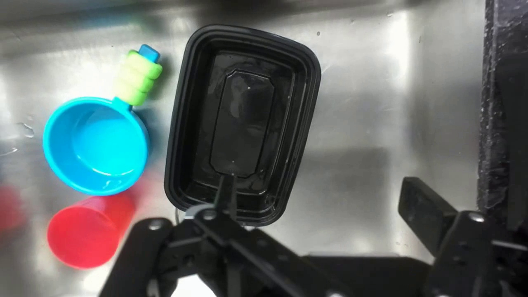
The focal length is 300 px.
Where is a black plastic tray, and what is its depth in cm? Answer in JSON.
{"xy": [248, 85], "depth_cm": 38.4}
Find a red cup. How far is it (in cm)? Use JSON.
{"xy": [87, 227], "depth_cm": 34.2}
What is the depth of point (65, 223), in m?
0.341
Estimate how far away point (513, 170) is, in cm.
23.4
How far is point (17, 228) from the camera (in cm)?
40.0
